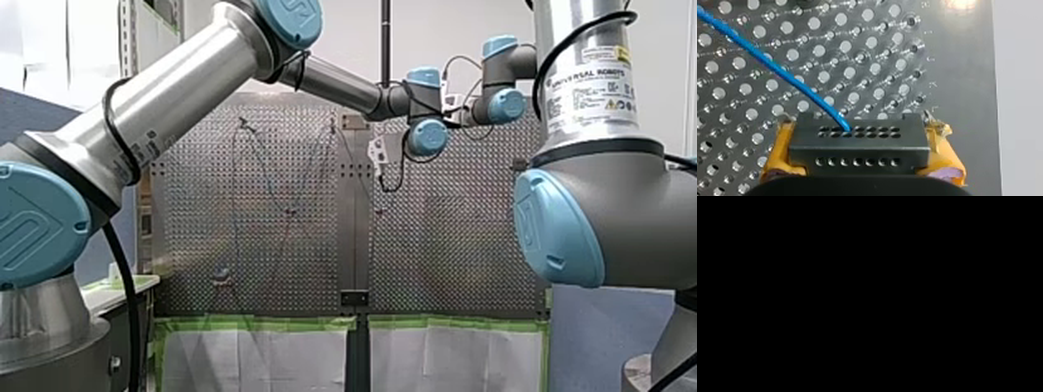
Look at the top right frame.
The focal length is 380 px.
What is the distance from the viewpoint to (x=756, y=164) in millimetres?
303

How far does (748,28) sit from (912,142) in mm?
201

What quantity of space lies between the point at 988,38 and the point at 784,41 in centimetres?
16.6

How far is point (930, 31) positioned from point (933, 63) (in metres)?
0.026

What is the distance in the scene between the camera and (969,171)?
34.6 centimetres

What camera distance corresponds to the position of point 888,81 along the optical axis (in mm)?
319

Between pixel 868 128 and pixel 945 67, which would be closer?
pixel 868 128

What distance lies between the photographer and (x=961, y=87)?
0.328m

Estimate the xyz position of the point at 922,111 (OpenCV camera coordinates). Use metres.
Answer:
(0.046, 0.012, 0.329)

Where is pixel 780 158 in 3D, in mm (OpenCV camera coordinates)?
(-29, 19, 119)

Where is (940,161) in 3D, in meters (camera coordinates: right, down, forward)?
(0.022, 0.020, 0.119)

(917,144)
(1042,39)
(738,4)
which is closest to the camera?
(917,144)

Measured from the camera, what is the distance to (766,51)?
11.17 inches

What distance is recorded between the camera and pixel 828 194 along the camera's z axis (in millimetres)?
82

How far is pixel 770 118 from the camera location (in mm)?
294

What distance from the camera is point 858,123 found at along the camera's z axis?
0.415 feet

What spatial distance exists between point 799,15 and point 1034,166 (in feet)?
0.860

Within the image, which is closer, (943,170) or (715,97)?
(943,170)

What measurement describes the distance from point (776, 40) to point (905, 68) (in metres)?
0.107

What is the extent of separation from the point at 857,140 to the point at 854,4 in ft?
0.661

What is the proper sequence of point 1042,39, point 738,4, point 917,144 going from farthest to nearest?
point 1042,39
point 738,4
point 917,144

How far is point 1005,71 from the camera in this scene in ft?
1.127

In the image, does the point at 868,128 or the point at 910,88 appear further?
the point at 910,88
